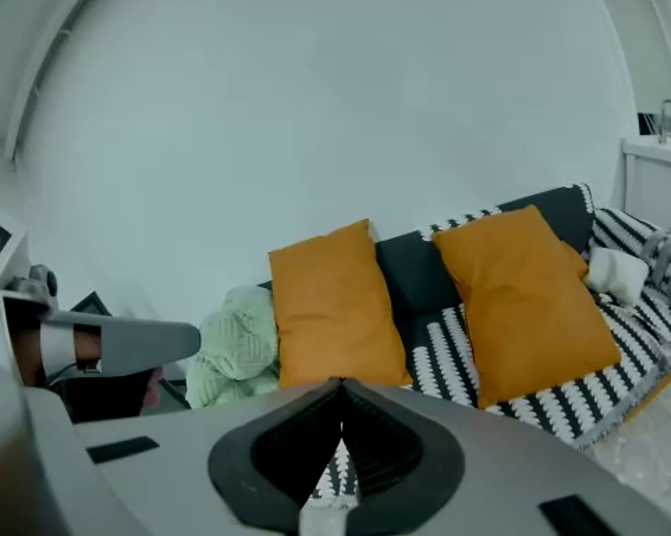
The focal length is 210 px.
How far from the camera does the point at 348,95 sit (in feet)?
1.839

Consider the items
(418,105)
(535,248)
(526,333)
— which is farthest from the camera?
(418,105)

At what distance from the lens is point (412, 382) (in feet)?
1.681

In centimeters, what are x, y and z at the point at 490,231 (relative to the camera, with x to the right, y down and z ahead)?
(44.4, -10.7, 51.8)

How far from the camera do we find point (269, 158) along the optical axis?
66.5 centimetres

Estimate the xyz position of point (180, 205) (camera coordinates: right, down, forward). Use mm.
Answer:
(-655, -267, 763)

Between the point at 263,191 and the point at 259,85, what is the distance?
0.370 meters

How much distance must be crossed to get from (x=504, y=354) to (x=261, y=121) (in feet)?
3.160

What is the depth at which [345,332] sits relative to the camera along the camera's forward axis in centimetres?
56.1

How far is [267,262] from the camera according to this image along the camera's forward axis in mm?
832

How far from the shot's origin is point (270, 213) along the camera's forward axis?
0.747 meters

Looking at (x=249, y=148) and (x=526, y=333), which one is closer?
(x=526, y=333)

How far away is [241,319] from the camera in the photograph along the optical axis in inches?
25.35

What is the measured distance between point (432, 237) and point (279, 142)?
1.990 ft

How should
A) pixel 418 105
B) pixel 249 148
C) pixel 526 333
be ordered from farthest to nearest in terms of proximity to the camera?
pixel 249 148
pixel 418 105
pixel 526 333

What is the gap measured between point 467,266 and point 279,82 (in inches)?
32.18

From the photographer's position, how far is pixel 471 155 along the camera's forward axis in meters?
0.588

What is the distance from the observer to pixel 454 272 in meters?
0.569

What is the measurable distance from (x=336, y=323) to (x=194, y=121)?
884 mm

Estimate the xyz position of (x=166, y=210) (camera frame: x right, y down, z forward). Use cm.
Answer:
(-74.7, -25.6, 77.9)

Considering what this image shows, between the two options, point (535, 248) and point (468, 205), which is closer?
point (535, 248)

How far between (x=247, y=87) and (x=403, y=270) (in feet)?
2.748
